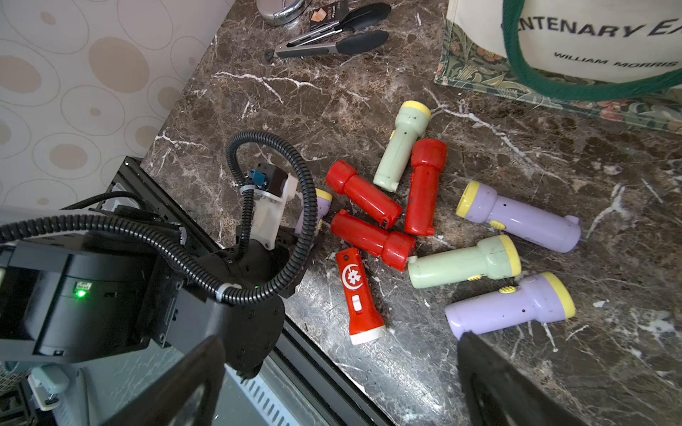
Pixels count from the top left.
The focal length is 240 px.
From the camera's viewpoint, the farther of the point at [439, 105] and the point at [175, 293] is the point at [439, 105].
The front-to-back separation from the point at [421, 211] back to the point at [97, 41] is 17 centimetres.
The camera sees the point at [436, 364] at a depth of 31 centimetres.
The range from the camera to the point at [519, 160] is 32 centimetres.
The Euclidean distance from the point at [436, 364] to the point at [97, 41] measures 82 centimetres.
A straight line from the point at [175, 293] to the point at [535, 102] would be 46 centimetres long.
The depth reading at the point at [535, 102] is 32 centimetres.
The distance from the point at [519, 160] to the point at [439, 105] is 13 centimetres.
